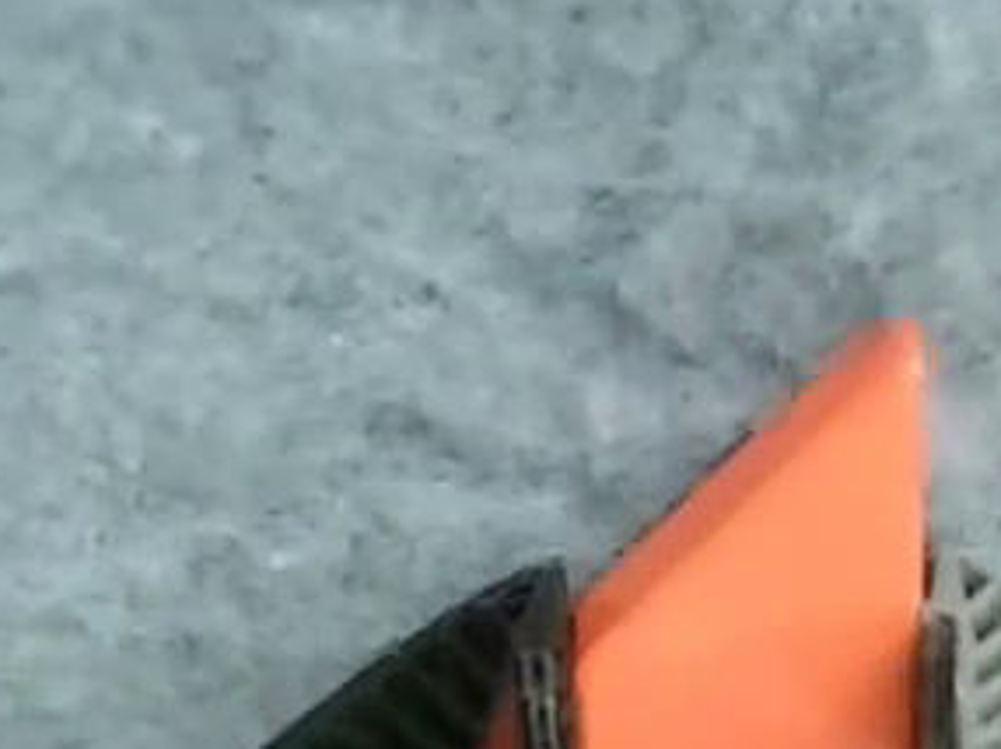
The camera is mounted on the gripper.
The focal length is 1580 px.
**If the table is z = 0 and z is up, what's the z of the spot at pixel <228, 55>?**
about 0.0 centimetres

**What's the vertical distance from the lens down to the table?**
about 9.8 centimetres

